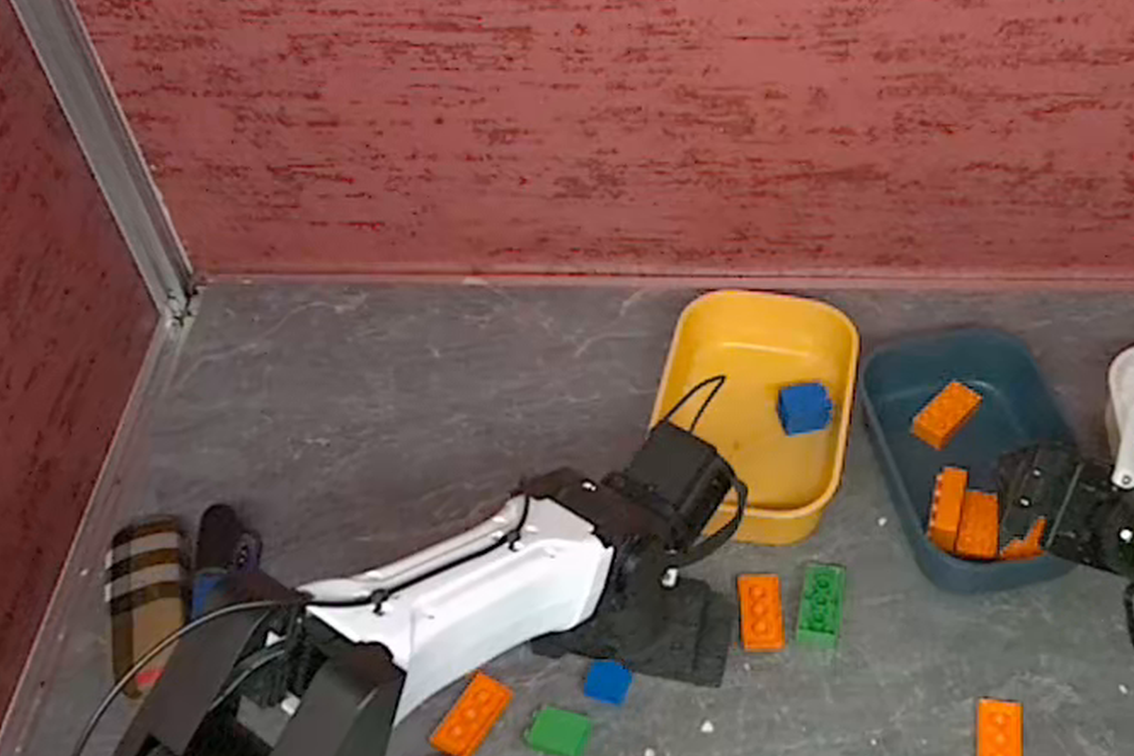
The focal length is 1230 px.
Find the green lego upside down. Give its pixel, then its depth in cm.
(824, 586), 100.3 cm
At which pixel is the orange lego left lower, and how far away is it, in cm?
(474, 715), 93.9 cm
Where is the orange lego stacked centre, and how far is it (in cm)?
(950, 482), 104.8 cm
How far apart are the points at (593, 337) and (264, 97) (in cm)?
36.6
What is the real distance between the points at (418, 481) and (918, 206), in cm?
53.9
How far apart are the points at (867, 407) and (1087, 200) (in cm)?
33.5
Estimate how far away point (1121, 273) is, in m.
1.266
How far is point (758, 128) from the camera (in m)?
1.121
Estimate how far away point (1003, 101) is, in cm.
109.5
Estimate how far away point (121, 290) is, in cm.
119.2
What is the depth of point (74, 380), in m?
1.099
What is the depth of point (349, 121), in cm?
112.3
